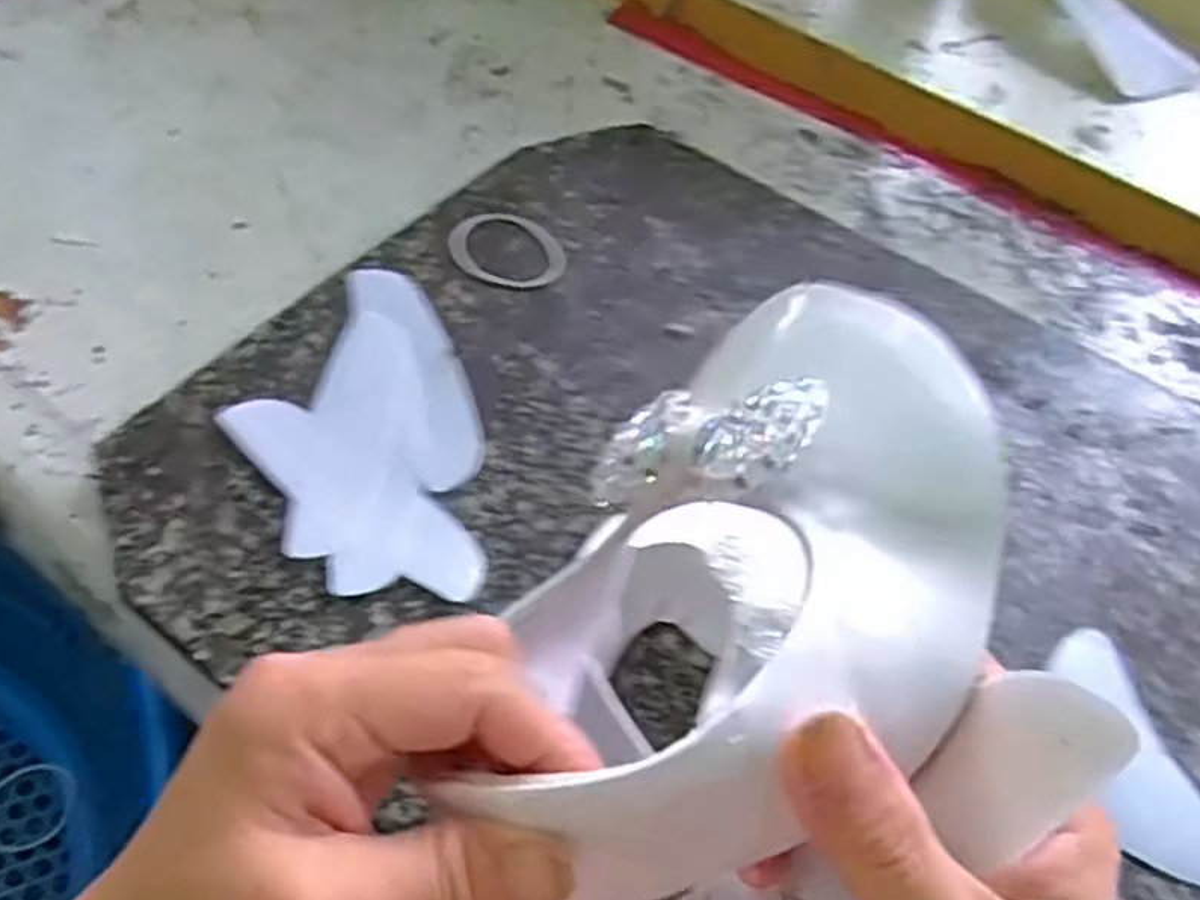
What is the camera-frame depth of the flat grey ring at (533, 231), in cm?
49.4
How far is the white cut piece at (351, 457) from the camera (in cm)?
42.7
